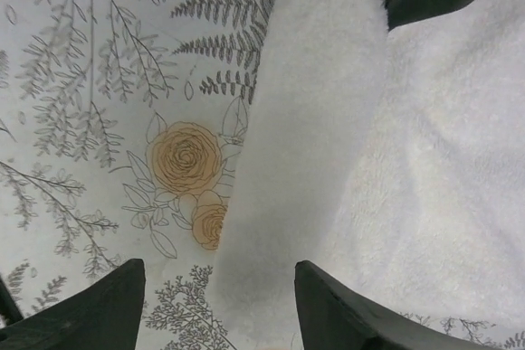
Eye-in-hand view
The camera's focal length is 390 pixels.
sideways move to the towel at (418, 180) (millimetres)	right 113
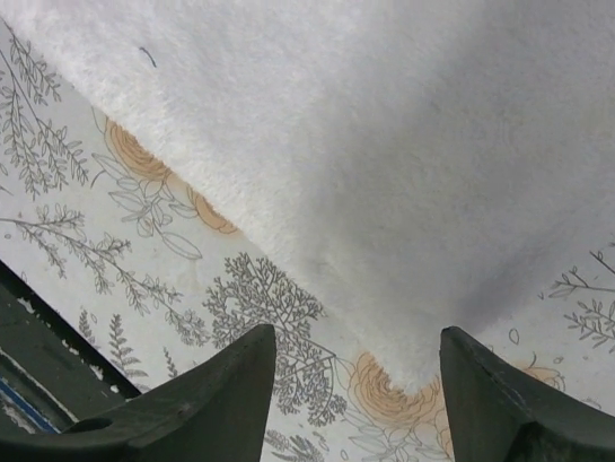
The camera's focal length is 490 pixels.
sideways move to the towel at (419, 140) (millimetres)	right 21
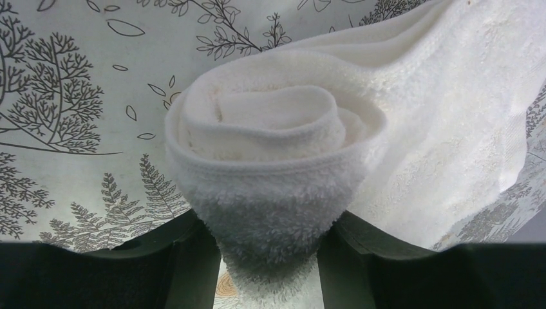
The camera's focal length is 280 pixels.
sideways move to the towel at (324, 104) (millimetres)	right 21
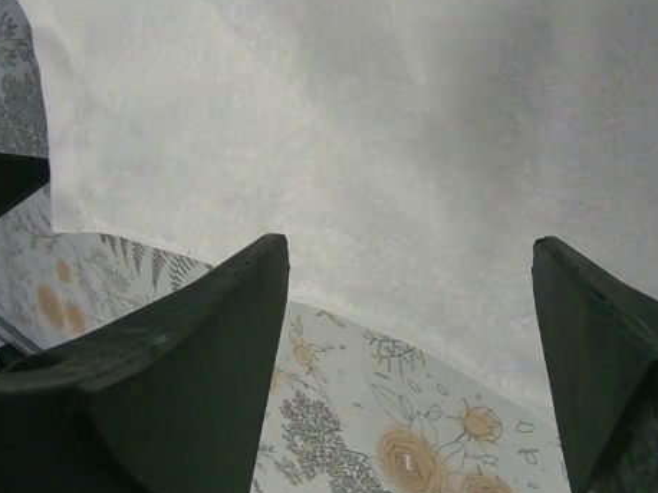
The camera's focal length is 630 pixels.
sideways move to the towel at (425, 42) (millimetres)	right 5
